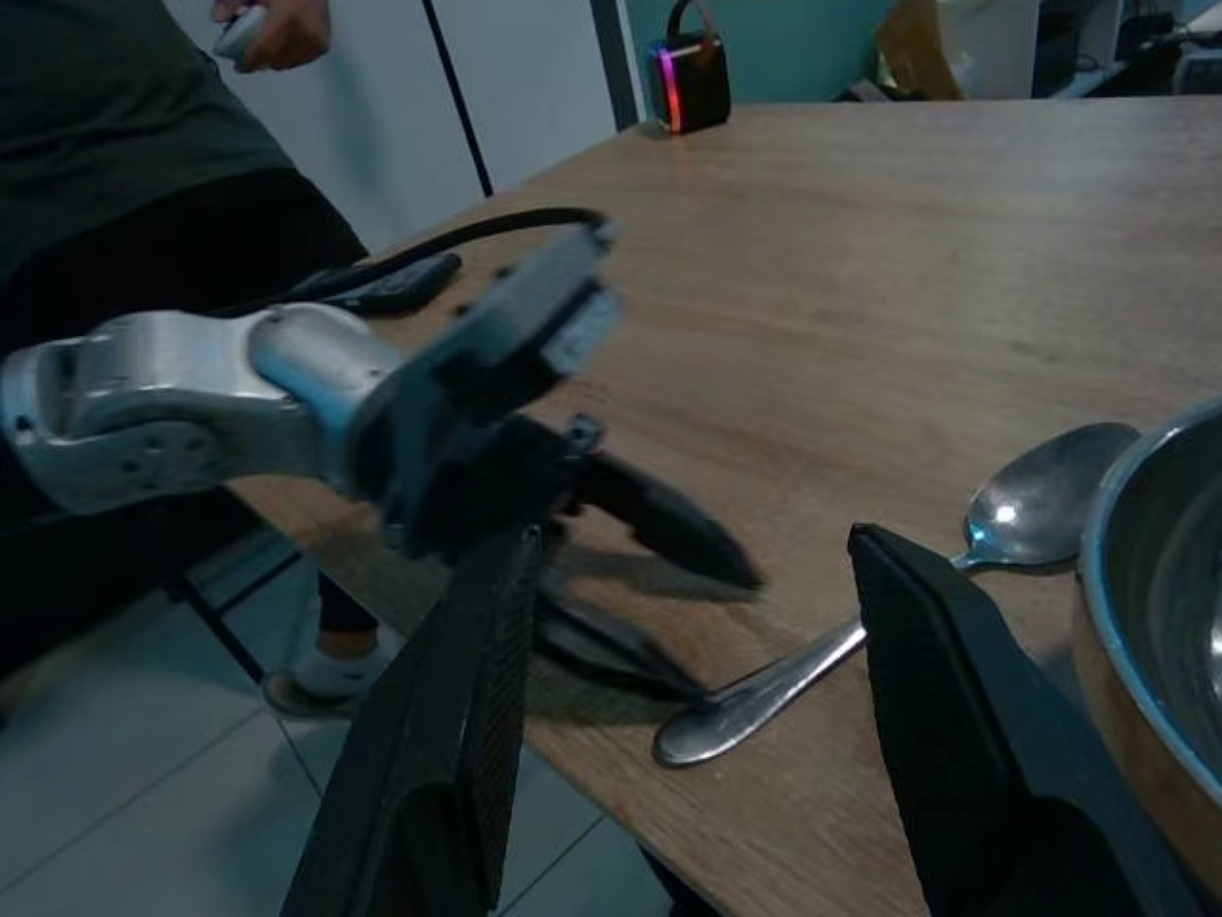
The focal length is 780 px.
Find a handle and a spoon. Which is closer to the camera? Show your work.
Handle: pixel (732, 715), depth ≈ 20.0 cm
Spoon: pixel (1024, 520), depth ≈ 23.0 cm
Depths: 20.0 < 23.0
Closer: handle
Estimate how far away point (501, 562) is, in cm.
9.3
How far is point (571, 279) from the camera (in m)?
0.192
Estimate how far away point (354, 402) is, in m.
0.229
